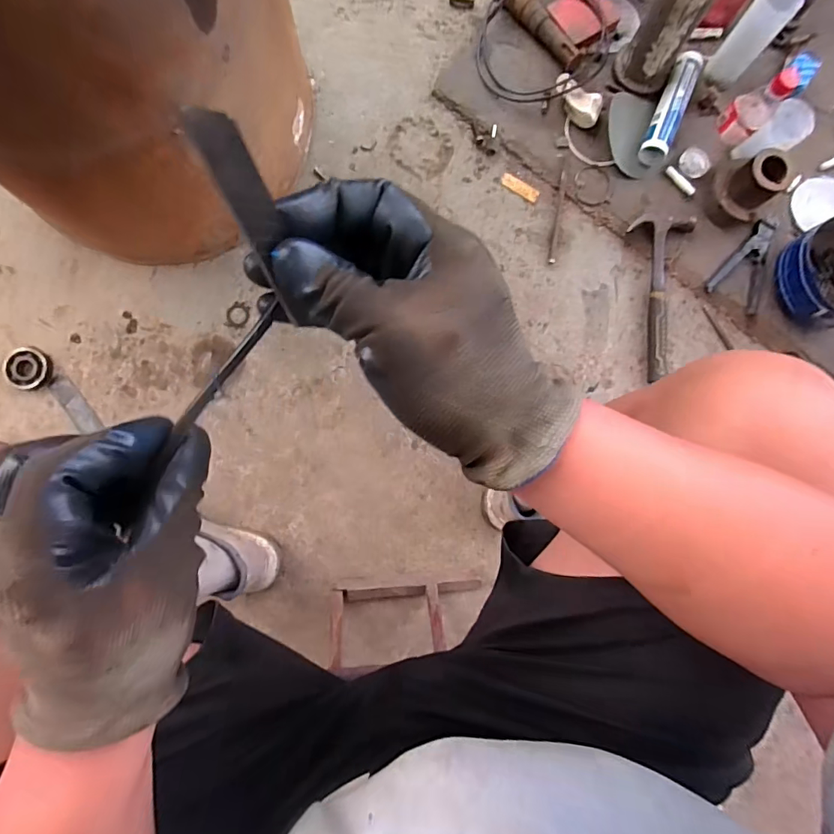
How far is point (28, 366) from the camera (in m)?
0.795
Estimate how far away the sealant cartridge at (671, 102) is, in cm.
91.6
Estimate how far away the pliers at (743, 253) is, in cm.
91.4
